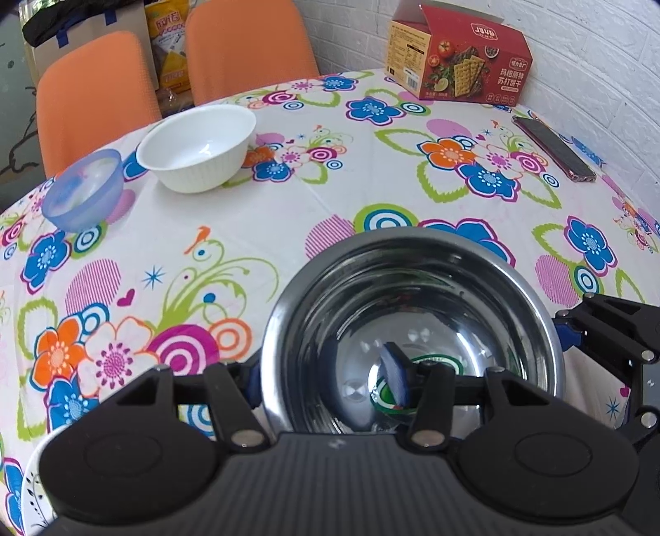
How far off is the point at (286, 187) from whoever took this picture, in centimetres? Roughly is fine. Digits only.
27
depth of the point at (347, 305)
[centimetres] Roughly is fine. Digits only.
15
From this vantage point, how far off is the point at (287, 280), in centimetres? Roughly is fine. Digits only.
21
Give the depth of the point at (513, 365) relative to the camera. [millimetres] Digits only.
141
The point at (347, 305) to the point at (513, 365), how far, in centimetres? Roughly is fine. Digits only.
10
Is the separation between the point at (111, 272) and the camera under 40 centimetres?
Yes
